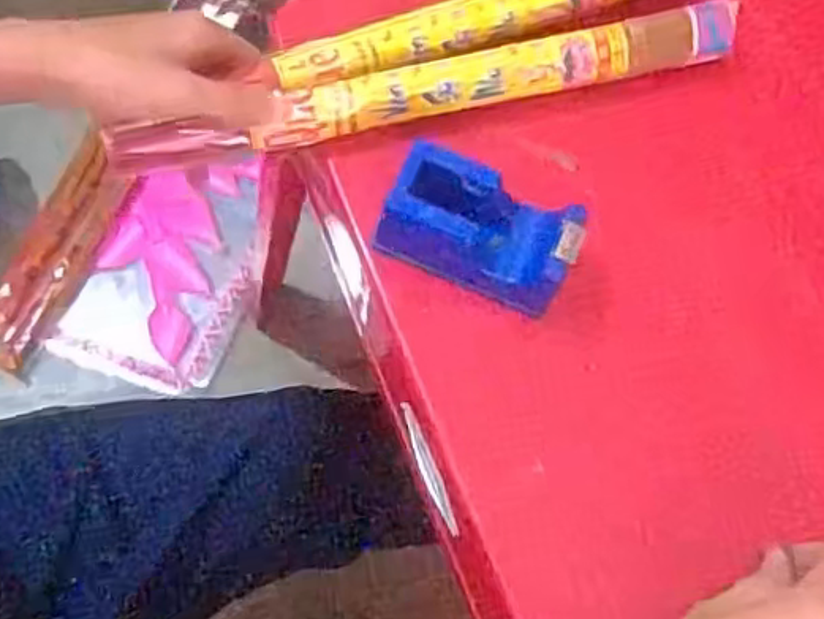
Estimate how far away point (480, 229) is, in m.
0.464
